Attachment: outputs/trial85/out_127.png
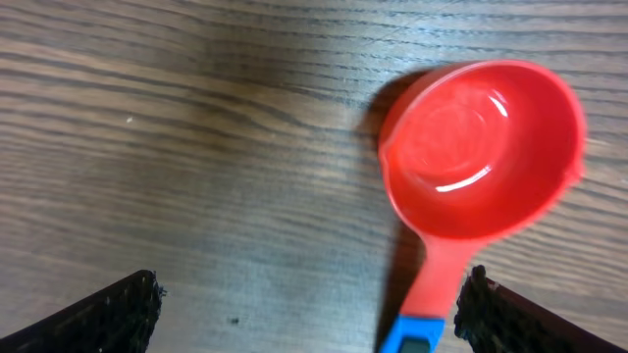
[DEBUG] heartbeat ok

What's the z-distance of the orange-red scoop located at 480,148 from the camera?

0.129 metres

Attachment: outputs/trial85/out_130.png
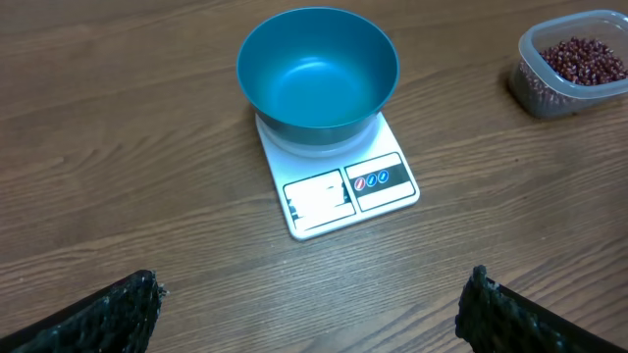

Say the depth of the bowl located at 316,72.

0.398 metres

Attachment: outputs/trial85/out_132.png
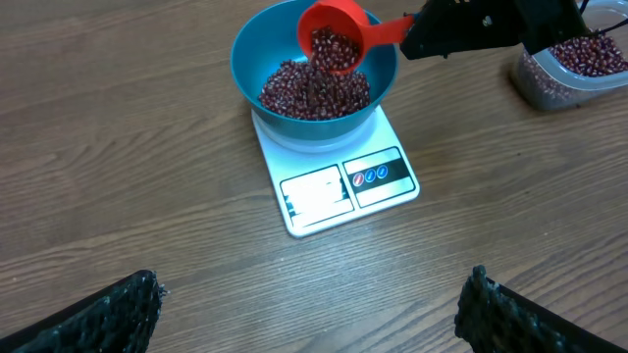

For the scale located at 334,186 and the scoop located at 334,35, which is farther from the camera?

The scale

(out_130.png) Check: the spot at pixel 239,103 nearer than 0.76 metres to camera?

Yes

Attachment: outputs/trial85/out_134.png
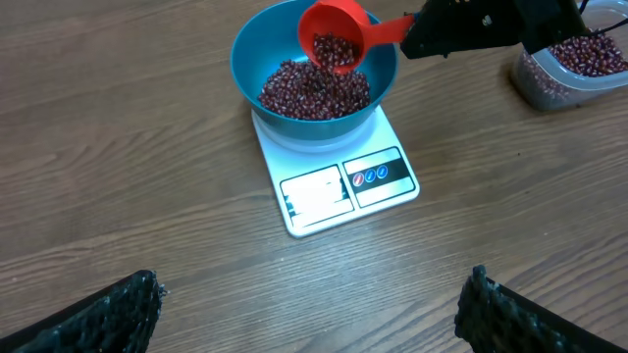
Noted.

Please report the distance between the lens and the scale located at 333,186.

0.348 metres

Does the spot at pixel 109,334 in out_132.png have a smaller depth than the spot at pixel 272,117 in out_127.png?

Yes

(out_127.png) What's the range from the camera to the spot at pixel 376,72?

0.127 metres

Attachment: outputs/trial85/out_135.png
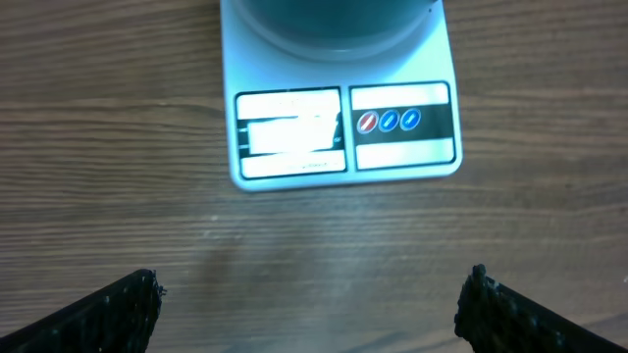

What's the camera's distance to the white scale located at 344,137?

0.206 metres

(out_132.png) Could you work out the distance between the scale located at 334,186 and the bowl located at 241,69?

0.157 metres

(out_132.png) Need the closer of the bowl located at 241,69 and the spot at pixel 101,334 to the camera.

The spot at pixel 101,334

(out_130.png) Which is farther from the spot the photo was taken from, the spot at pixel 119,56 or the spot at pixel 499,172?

The spot at pixel 119,56

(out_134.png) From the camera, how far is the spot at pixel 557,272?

0.329 metres

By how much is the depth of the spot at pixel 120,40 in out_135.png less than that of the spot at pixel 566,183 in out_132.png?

0.147 metres

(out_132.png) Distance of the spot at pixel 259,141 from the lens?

0.395 metres

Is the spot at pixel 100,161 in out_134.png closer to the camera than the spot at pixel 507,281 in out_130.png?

No

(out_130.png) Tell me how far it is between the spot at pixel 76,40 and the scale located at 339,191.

0.469 metres

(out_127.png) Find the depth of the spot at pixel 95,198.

0.143 metres

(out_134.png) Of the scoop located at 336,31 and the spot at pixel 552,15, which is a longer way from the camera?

The scoop located at 336,31

